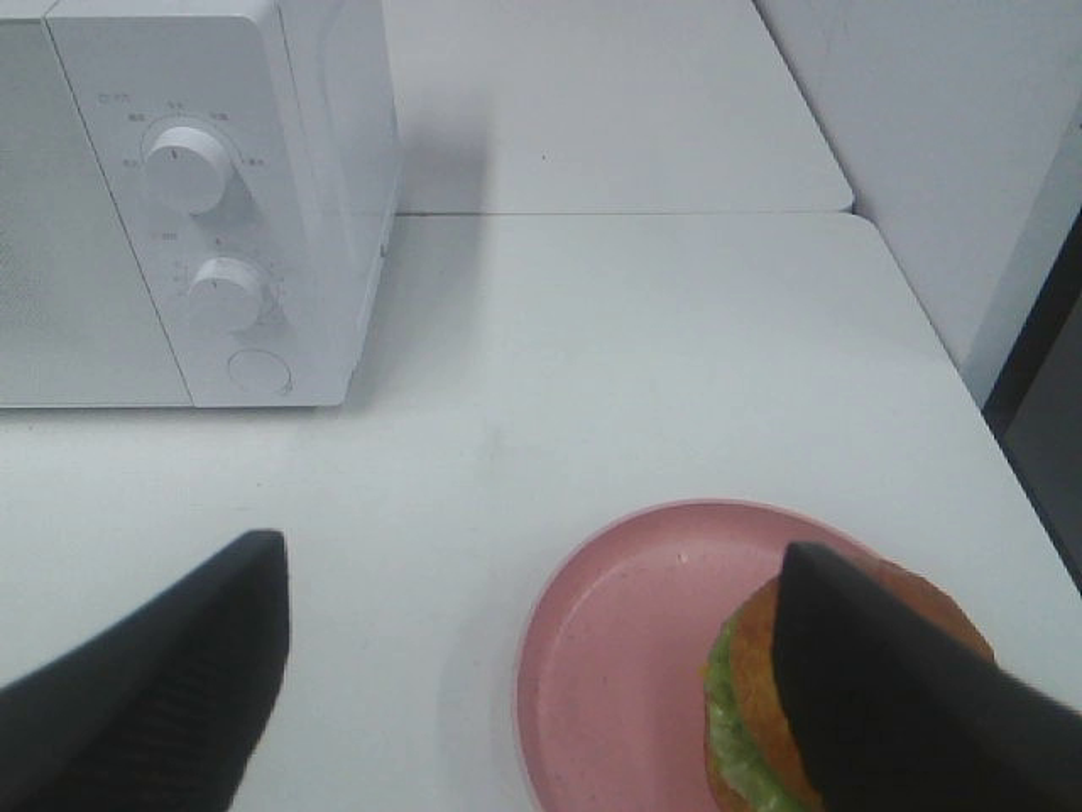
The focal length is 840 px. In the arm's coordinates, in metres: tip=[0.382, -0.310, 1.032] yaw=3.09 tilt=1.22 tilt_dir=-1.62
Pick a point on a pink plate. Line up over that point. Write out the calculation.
Pink plate: pixel (626, 650)
Where the gripper would land: below the picture
Gap right in the picture ≈ 0.046 m
Gap up in the picture ≈ 0.153 m
Picture right, in the arm's axes = (cos(yaw), sin(yaw)) = (cos(3.09), sin(3.09)) = (-0.999, 0.052)
Picture up, in the arm's axes = (-sin(yaw), cos(yaw)) = (-0.052, -0.999)
Move = gap right * picture right + gap up * picture up = 0.046 * (-0.999, 0.052) + 0.153 * (-0.052, -0.999) = (-0.054, -0.150) m
Target = tip + move = (0.382, -0.310) + (-0.054, -0.150) = (0.328, -0.460) m
Distance to move = sqrt((-0.054)^2 + (-0.150)^2) = 0.159 m
Lined up already (within 0.02 m)? 0.159 >= 0.02, so no
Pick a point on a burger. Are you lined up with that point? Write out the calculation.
Burger: pixel (754, 706)
Where the gripper would land: below the picture
Gap right in the picture ≈ 0.079 m
Gap up in the picture ≈ 0.080 m
Picture right, in the arm's axes = (cos(yaw), sin(yaw)) = (cos(3.09), sin(3.09)) = (-0.999, 0.052)
Picture up, in the arm's axes = (-sin(yaw), cos(yaw)) = (-0.052, -0.999)
Move = gap right * picture right + gap up * picture up = 0.079 * (-0.999, 0.052) + 0.080 * (-0.052, -0.999) = (-0.083, -0.076) m
Target = tip + move = (0.382, -0.310) + (-0.083, -0.076) = (0.299, -0.386) m
Distance to move = sqrt((-0.083)^2 + (-0.076)^2) = 0.113 m
Lined up (within 0.02 m)? 0.113 >= 0.02, so no
